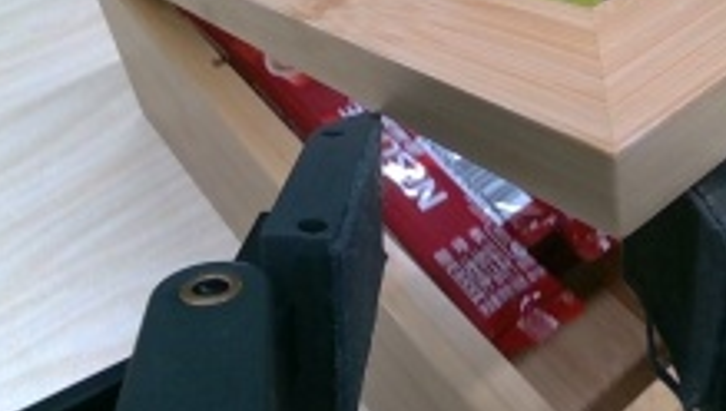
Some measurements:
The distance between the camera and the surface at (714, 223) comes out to 2.8 in.
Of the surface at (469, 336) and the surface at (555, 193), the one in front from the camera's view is the surface at (555, 193).
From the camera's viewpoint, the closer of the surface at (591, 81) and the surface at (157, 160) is the surface at (591, 81).
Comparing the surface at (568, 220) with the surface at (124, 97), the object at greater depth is the surface at (124, 97).
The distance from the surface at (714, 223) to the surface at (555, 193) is 0.7 in.
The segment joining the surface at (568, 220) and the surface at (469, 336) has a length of 2.0 in.
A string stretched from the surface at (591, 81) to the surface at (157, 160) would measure 9.1 in.
